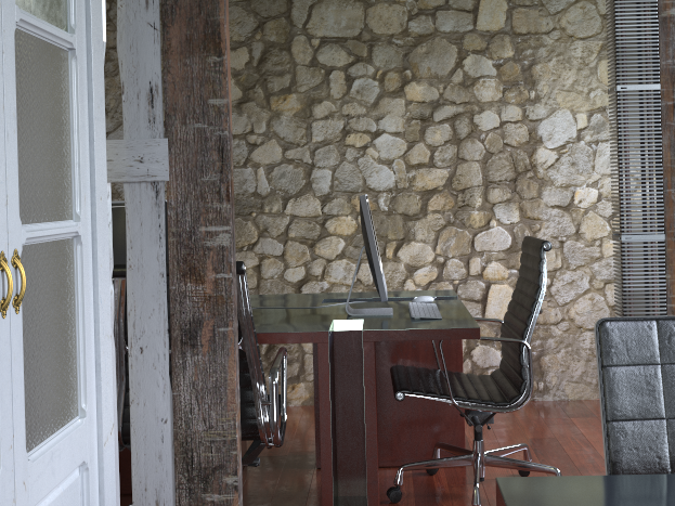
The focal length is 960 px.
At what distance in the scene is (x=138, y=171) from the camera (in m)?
2.68

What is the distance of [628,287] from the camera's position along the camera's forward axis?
2.55m

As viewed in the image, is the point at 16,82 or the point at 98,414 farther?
the point at 98,414

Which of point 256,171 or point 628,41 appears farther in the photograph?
point 256,171

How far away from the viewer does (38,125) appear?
6.56 ft

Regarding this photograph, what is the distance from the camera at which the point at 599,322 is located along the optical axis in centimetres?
225

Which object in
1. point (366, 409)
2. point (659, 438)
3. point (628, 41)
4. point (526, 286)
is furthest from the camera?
point (526, 286)

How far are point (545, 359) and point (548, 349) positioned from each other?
59 millimetres

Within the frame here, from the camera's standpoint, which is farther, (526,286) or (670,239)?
(526,286)

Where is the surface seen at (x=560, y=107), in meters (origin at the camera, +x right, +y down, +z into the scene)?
(1.28, -0.83, 5.43)

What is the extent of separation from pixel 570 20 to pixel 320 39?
1.44 metres

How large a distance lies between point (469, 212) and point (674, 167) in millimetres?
2980

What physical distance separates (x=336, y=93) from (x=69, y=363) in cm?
356

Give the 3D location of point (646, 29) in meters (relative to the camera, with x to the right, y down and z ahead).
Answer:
(0.82, -0.59, 2.49)

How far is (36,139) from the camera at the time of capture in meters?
1.99

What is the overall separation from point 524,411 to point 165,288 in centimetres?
311

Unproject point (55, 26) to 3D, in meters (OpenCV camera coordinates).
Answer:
(-0.63, -0.50, 2.11)

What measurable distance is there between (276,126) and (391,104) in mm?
676

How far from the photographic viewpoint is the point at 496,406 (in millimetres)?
3618

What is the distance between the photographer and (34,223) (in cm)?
197

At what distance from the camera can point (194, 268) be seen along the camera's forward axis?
269 cm

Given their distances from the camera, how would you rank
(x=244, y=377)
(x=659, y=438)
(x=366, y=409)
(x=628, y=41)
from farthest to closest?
(x=366, y=409), (x=244, y=377), (x=628, y=41), (x=659, y=438)

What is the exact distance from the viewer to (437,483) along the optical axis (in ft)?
13.4
